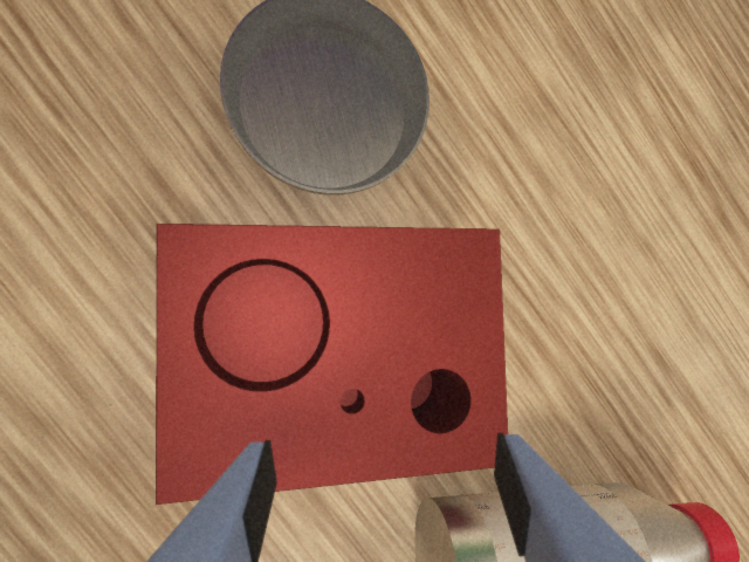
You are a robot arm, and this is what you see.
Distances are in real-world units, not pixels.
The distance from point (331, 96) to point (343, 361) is 12.0 cm.
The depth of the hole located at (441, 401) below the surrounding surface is 4.2 cm.
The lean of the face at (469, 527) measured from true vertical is 32°.
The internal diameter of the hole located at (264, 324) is 4.4 cm.
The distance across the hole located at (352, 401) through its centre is 0.9 cm.
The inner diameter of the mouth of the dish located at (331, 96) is 8.4 cm.
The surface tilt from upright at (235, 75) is 25°.
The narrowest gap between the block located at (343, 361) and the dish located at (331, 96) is 1.8 cm.
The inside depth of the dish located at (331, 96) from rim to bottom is 1.6 cm.
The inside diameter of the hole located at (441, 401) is 2.3 cm.
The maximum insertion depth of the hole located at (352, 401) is 1.4 cm.
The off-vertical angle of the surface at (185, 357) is 90°.
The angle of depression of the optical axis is 77°.
